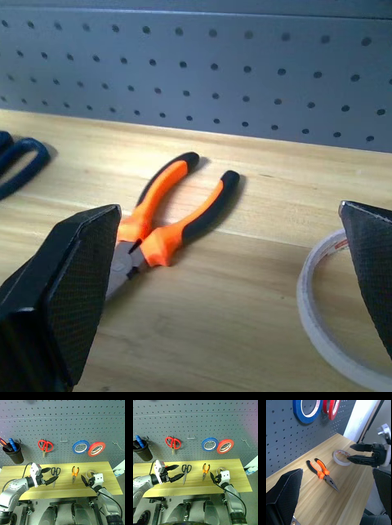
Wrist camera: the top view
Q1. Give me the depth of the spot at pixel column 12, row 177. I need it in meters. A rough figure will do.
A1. 0.26

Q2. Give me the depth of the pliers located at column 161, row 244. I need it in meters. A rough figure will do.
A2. 0.20

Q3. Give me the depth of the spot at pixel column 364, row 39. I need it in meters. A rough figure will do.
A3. 0.21

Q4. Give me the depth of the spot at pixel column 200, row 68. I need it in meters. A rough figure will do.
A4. 0.25

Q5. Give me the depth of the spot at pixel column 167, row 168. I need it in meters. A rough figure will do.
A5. 0.24

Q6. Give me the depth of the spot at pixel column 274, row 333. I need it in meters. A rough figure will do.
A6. 0.17

